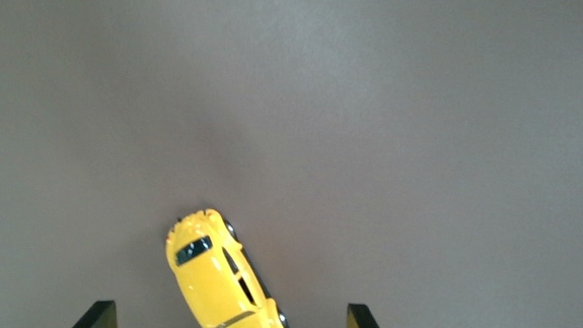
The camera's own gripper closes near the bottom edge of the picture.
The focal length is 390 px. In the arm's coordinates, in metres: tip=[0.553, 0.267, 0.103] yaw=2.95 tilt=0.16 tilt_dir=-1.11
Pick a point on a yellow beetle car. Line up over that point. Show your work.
Yellow beetle car: pixel (230, 302)
Spot straight below the gripper: (259, 256)
Error right in the image: about -0.014 m
Error up in the image: about -0.020 m
Image right, in the arm's axes = (cos(yaw), sin(yaw)) = (cos(2.95), sin(2.95)) = (-0.982, 0.190)
Image up, in the arm's axes = (-sin(yaw), cos(yaw)) = (-0.190, -0.982)
Move = error right * image right + error up * image up = -0.014 * (-0.982, 0.190) + (-0.020) * (-0.190, -0.982) = (0.018, 0.017) m
New position = tip + move = (0.553, 0.267) + (0.018, 0.017) = (0.571, 0.284) m
Distance to move = sqrt(0.018^2 + 0.017^2) = 0.025 m
Lined up before moving (within 0.02 m)? 0.025 >= 0.02, so no
